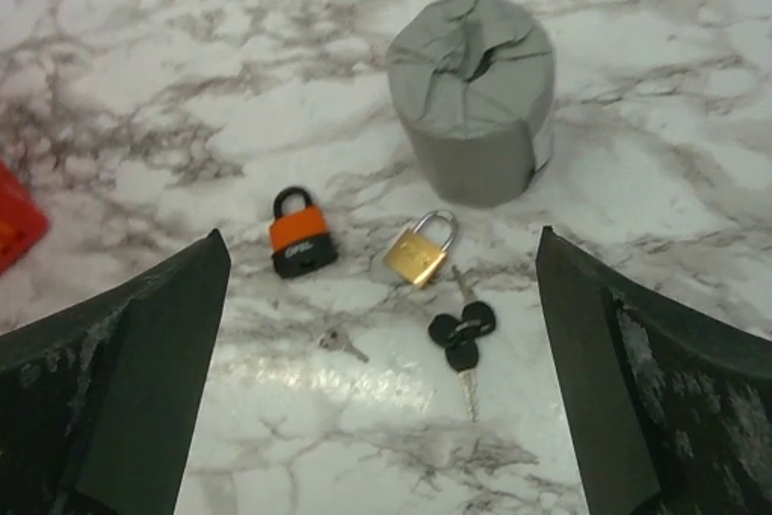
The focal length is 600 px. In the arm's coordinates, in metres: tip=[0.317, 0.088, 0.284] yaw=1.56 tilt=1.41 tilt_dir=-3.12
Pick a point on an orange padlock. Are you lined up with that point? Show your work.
Orange padlock: at (304, 249)
Spot straight below the gripper: (477, 411)
Offset right in the picture: about -0.114 m
Offset up in the picture: about 0.109 m
Picture right, in the arm's axes = (cos(yaw), sin(yaw)) = (cos(1.56), sin(1.56)) = (0.011, 1.000)
Picture up, in the arm's axes = (-sin(yaw), cos(yaw)) = (-1.000, 0.011)
Move = offset right * picture right + offset up * picture up = -0.114 * (0.011, 1.000) + 0.109 * (-1.000, 0.011) = (-0.110, -0.113) m
New position = tip + move = (0.317, 0.088) + (-0.110, -0.113) = (0.207, -0.025) m
Distance to move = sqrt((-0.110)^2 + (-0.113)^2) = 0.158 m
Lined up (within 0.02 m)? 0.158 >= 0.02, so no
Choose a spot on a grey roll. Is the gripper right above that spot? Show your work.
Grey roll: at (472, 62)
Spot straight below the gripper: (477, 411)
Offset right in the picture: about 0.020 m
Offset up in the picture: about 0.182 m
Picture right, in the arm's axes = (cos(yaw), sin(yaw)) = (cos(1.56), sin(1.56)) = (0.011, 1.000)
Picture up, in the arm's axes = (-sin(yaw), cos(yaw)) = (-1.000, 0.011)
Move = offset right * picture right + offset up * picture up = 0.020 * (0.011, 1.000) + 0.182 * (-1.000, 0.011) = (-0.182, 0.022) m
New position = tip + move = (0.317, 0.088) + (-0.182, 0.022) = (0.135, 0.110) m
Distance to move = sqrt((-0.182)^2 + 0.022^2) = 0.183 m
Lined up (within 0.02 m)? 0.183 >= 0.02, so no
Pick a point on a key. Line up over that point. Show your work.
Key: at (334, 340)
Spot straight below the gripper: (477, 411)
Offset right in the picture: about -0.098 m
Offset up in the picture: about 0.050 m
Picture right, in the arm's axes = (cos(yaw), sin(yaw)) = (cos(1.56), sin(1.56)) = (0.011, 1.000)
Picture up, in the arm's axes = (-sin(yaw), cos(yaw)) = (-1.000, 0.011)
Move = offset right * picture right + offset up * picture up = -0.098 * (0.011, 1.000) + 0.050 * (-1.000, 0.011) = (-0.051, -0.097) m
New position = tip + move = (0.317, 0.088) + (-0.051, -0.097) = (0.266, -0.009) m
Distance to move = sqrt((-0.051)^2 + (-0.097)^2) = 0.110 m
Lined up already (within 0.02 m)? 0.110 >= 0.02, so no
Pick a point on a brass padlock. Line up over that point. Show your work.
Brass padlock: at (416, 257)
Spot straight below the gripper: (477, 411)
Offset right in the picture: about -0.036 m
Offset up in the picture: about 0.102 m
Picture right, in the arm's axes = (cos(yaw), sin(yaw)) = (cos(1.56), sin(1.56)) = (0.011, 1.000)
Picture up, in the arm's axes = (-sin(yaw), cos(yaw)) = (-1.000, 0.011)
Move = offset right * picture right + offset up * picture up = -0.036 * (0.011, 1.000) + 0.102 * (-1.000, 0.011) = (-0.102, -0.035) m
New position = tip + move = (0.317, 0.088) + (-0.102, -0.035) = (0.215, 0.053) m
Distance to move = sqrt((-0.102)^2 + (-0.035)^2) = 0.108 m
Lined up already (within 0.02 m)? 0.108 >= 0.02, so no
